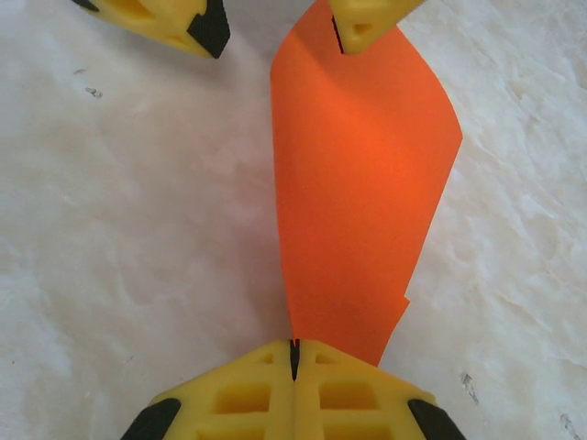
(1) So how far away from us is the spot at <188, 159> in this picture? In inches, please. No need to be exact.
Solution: It's 5 inches away.
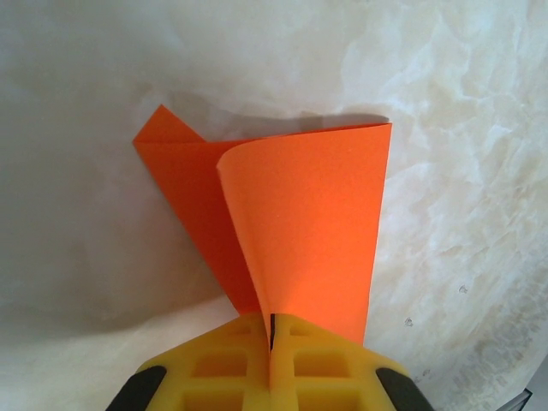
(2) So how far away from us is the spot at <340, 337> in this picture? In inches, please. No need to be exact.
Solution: It's 3 inches away.
